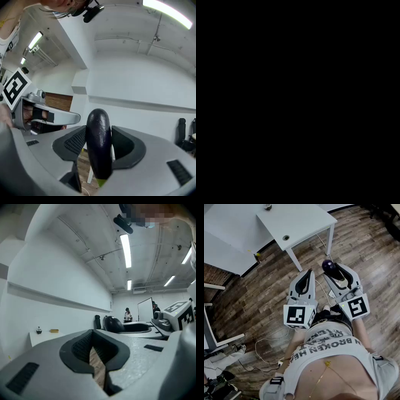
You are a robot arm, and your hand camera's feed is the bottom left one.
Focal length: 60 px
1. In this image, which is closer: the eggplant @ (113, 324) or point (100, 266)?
The eggplant @ (113, 324)
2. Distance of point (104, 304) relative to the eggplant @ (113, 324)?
10.6 feet
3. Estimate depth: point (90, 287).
7.2 feet
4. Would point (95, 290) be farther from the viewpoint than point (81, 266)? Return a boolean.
True
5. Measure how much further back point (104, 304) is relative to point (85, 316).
4.3 feet
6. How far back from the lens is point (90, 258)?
6.1 feet
